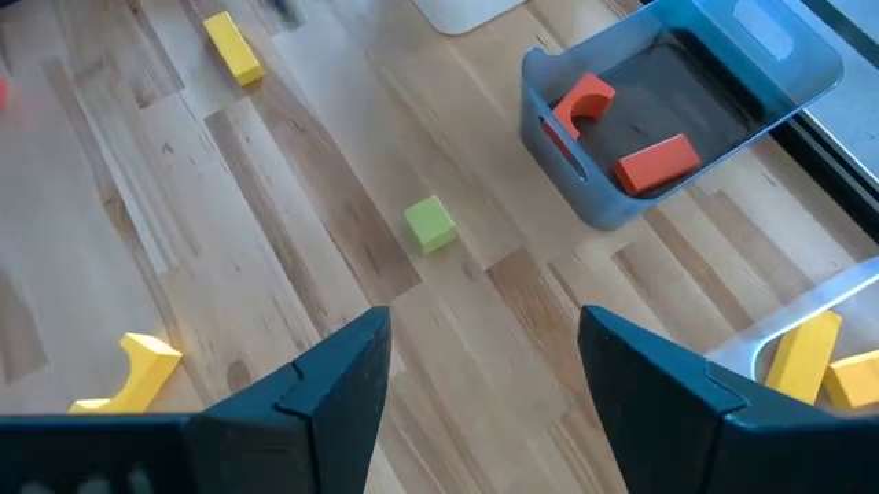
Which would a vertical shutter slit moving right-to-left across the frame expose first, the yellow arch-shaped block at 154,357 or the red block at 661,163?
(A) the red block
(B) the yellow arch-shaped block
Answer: (A)
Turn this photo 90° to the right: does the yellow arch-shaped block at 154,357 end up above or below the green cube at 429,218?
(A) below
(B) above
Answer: (B)
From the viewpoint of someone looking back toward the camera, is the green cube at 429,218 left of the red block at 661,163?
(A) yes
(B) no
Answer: (B)
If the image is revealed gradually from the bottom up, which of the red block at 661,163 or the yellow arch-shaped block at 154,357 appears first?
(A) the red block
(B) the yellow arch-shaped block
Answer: (B)
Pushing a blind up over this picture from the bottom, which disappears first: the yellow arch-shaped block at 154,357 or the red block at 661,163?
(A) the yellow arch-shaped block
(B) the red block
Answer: (A)
